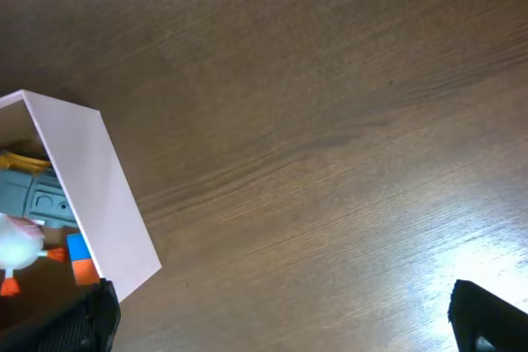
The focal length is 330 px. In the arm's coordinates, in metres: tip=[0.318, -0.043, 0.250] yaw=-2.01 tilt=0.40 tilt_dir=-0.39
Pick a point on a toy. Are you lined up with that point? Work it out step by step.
Toy: pixel (7, 245)
Spot straight below the gripper: (282, 204)
Offset right in the picture ~ -0.270 m
Offset up in the picture ~ -0.039 m
Picture right, in the arm's axes = (cos(yaw), sin(yaw)) = (cos(-2.01), sin(-2.01)) = (-0.425, -0.905)
Picture up, in the arm's axes = (-sin(yaw), cos(yaw)) = (0.905, -0.425)
Move = offset right * picture right + offset up * picture up = -0.270 * (-0.425, -0.905) + (-0.039) * (0.905, -0.425) = (0.079, 0.261) m
New position = tip + move = (0.318, -0.043) + (0.079, 0.261) = (0.397, 0.218) m
Distance to move = sqrt(0.079**2 + 0.261**2) = 0.273 m
Lined up (within 0.02 m)? 0.273 >= 0.02, so no
